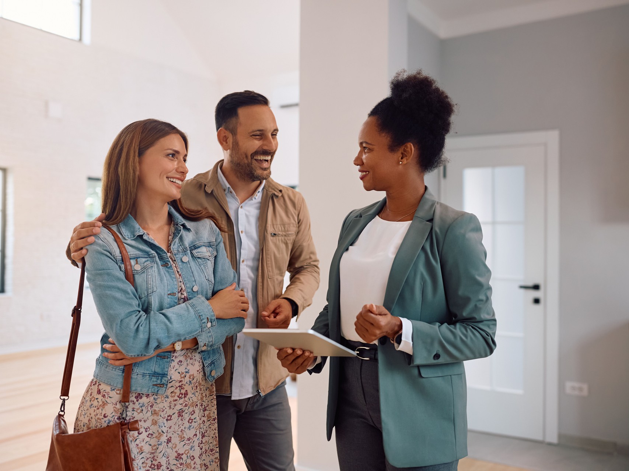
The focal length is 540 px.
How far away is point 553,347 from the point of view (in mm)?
4106

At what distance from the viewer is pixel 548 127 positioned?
4176mm

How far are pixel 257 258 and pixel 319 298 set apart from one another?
123 centimetres

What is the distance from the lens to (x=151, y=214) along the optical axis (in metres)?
1.49

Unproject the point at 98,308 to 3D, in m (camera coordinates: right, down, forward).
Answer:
(-0.52, 0.18, 1.30)

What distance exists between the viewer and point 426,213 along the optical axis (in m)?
1.37

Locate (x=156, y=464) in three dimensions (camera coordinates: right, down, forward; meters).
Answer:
(-0.40, 0.59, 1.38)

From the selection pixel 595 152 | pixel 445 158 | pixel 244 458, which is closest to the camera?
pixel 445 158

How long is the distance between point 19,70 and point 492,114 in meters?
6.10

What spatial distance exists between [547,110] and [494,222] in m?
0.93

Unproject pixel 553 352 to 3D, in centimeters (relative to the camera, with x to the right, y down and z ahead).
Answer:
(179, 88, 410)

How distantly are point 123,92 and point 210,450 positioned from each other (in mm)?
7896

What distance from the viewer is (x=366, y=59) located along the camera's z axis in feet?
9.39

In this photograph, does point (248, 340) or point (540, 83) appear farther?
point (540, 83)

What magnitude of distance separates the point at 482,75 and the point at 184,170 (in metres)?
3.53

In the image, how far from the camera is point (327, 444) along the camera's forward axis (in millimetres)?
2960

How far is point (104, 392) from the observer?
1.35 m

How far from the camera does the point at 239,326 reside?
5.00 ft

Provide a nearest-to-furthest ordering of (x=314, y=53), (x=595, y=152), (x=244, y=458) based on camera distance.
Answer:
(x=244, y=458), (x=314, y=53), (x=595, y=152)

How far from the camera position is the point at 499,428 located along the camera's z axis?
14.0 ft

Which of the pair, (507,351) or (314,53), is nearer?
(314,53)

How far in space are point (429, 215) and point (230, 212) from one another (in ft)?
2.35

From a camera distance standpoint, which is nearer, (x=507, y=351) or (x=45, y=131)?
(x=507, y=351)
